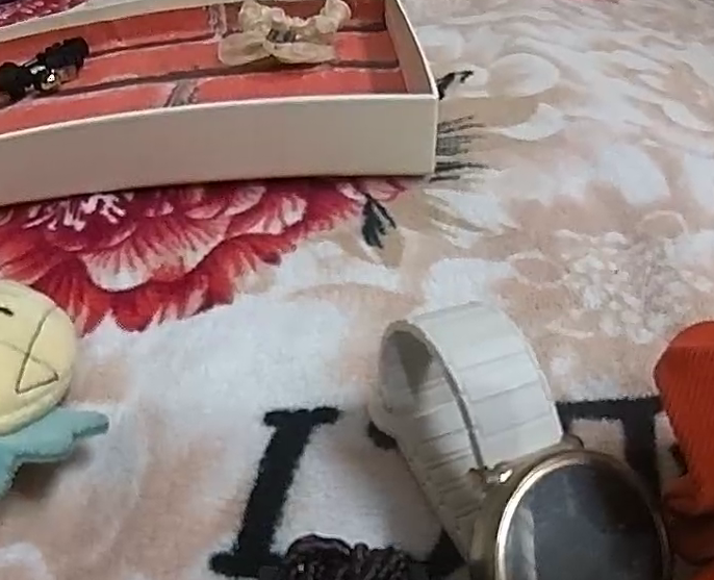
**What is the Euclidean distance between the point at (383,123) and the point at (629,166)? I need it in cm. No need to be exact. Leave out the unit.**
11

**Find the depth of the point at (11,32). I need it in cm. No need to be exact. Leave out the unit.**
41

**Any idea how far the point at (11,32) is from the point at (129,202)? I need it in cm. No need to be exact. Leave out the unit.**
29

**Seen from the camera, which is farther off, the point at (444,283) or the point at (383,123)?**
point at (383,123)

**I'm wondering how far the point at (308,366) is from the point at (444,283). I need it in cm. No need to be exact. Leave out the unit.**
5

